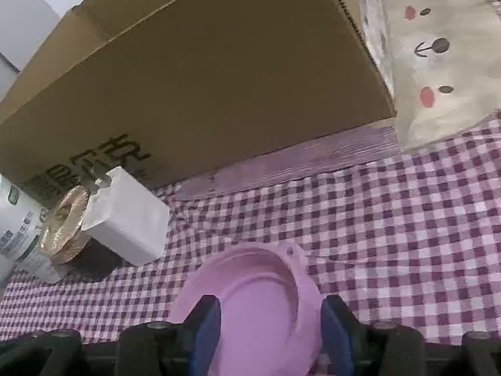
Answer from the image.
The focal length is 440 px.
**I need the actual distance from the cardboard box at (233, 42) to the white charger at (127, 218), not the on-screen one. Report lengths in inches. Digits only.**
4.5

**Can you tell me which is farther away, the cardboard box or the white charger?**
white charger

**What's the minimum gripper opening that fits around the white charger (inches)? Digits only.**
2.1

